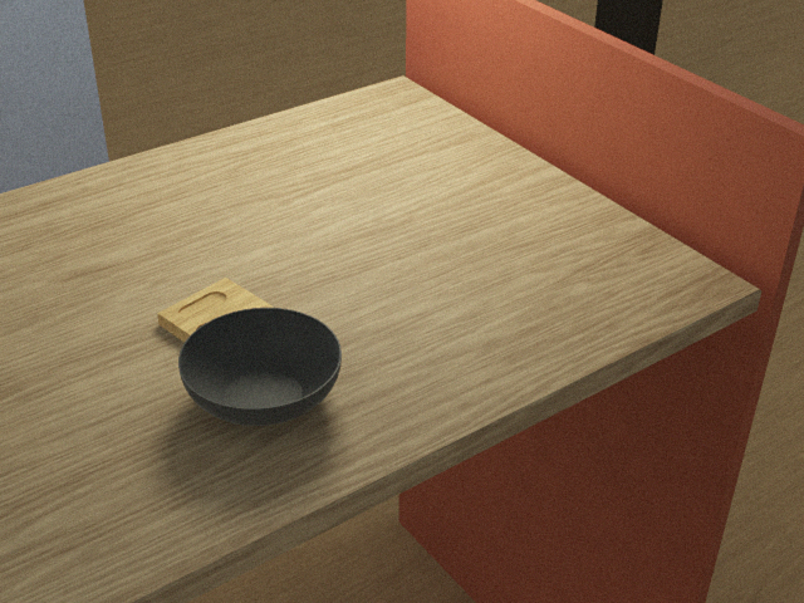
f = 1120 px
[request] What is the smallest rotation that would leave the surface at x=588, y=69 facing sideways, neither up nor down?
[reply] 0 deg
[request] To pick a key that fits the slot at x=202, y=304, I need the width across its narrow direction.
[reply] 0.9 inches
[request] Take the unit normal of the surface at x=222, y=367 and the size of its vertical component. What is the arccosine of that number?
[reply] 35 deg
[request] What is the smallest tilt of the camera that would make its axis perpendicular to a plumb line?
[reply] 36 deg
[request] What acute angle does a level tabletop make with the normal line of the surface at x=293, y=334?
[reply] 33 deg
